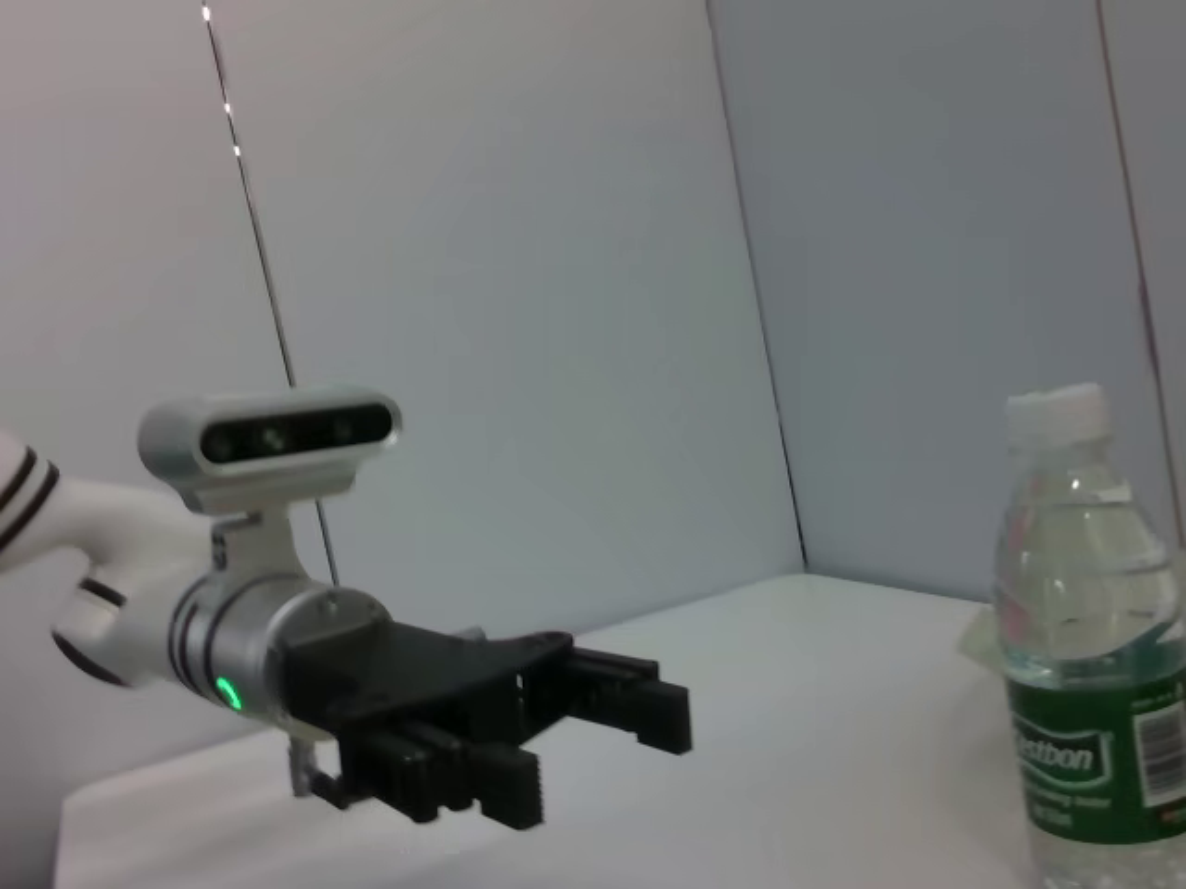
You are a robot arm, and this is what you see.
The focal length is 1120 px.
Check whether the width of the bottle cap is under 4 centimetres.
Yes.
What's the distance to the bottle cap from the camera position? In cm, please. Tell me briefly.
Roughly 37.4 centimetres from the viewpoint.
